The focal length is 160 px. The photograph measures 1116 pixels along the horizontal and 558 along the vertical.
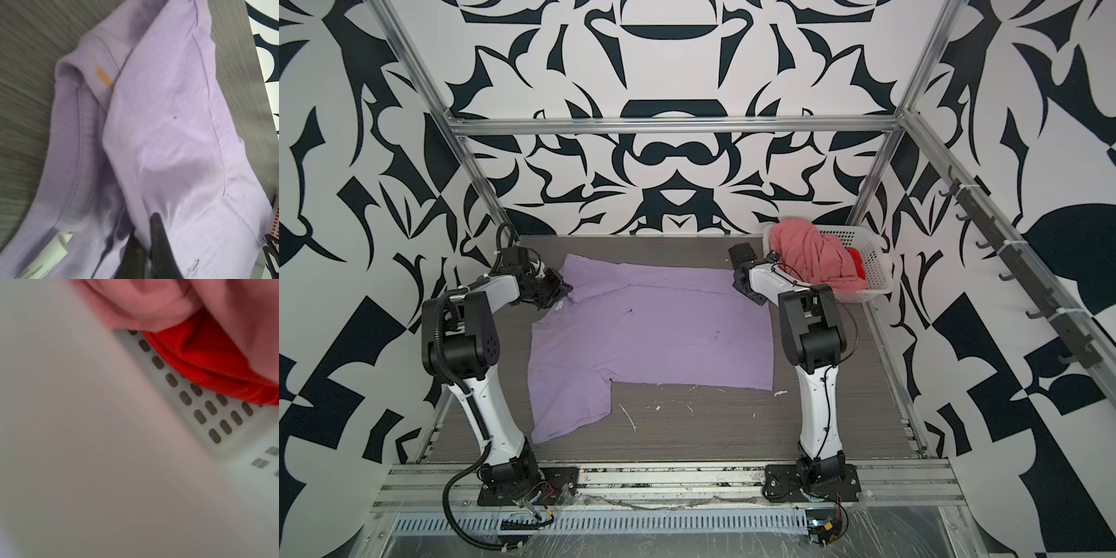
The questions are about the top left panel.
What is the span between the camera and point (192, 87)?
12.9 cm

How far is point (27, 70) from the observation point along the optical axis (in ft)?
0.25

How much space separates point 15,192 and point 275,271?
612 millimetres

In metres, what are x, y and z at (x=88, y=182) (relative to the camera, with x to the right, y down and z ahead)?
(-0.030, 0.024, 0.097)

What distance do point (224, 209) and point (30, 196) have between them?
0.787 feet

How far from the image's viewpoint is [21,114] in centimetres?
7.9

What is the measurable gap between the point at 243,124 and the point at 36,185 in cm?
28.1

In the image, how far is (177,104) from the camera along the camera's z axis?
0.12 meters

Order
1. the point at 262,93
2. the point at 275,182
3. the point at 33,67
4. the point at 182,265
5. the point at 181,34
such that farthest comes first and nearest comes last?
the point at 275,182
the point at 262,93
the point at 182,265
the point at 181,34
the point at 33,67

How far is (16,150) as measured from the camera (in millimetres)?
80

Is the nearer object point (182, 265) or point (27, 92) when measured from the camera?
point (27, 92)

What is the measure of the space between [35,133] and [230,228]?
310 mm

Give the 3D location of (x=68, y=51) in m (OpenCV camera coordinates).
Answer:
(-0.038, -0.044, 0.084)

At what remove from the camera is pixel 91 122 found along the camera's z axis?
0.09m

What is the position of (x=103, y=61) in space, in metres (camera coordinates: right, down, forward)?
(-0.019, -0.040, 0.085)

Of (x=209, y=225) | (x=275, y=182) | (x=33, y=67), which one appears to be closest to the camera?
(x=33, y=67)

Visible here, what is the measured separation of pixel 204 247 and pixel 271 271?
388 mm

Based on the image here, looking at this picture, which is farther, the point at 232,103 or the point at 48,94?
the point at 232,103

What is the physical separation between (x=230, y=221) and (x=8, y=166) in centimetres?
30.1

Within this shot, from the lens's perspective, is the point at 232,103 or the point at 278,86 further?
the point at 278,86

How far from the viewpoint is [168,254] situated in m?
0.07

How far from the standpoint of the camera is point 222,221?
234 millimetres

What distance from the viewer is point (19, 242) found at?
0.09 meters
